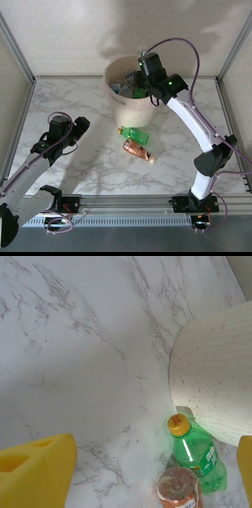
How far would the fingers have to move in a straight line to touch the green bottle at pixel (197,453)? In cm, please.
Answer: 22.1 centimeters
